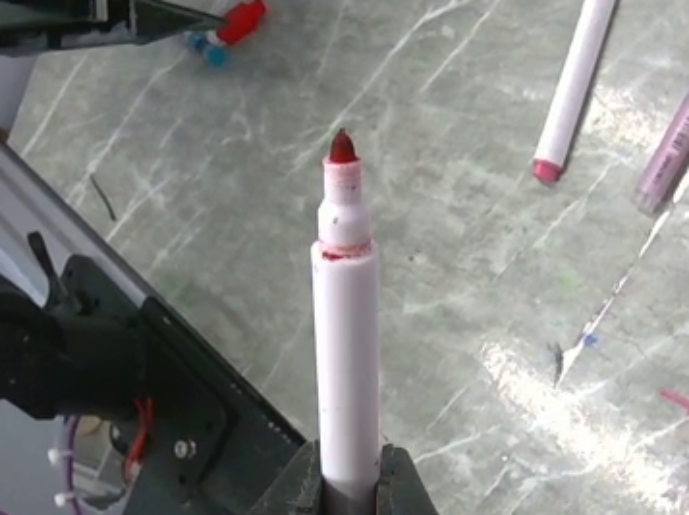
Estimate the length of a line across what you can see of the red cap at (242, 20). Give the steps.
Actual size ≈ 3.4 cm
Edges: (219, 38), (263, 4)
Size in pixels = √((263 − 219)² + (38 − 4)²) = 56 px
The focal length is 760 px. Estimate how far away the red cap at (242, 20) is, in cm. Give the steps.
Depth = focal length × actual size ÷ size in pixels = 760 × 3.4 ÷ 56 = 46.1 cm
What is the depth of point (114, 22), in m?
0.373
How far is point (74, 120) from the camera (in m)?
0.561
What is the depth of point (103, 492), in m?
0.504
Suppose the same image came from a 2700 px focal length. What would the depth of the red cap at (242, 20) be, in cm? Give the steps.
Depth = focal length × actual size ÷ size in pixels = 2700 × 3.4 ÷ 56 = 163.9 cm
